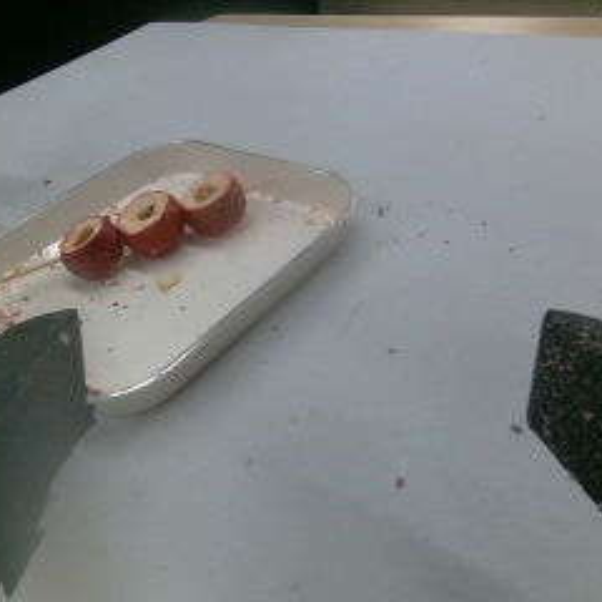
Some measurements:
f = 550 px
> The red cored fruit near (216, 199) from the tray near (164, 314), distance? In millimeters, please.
~57 millimeters.
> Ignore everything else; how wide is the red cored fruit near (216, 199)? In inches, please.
~1.1 inches.
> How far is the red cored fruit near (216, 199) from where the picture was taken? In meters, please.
~0.238 meters.
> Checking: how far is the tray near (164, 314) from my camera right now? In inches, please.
~8.6 inches.
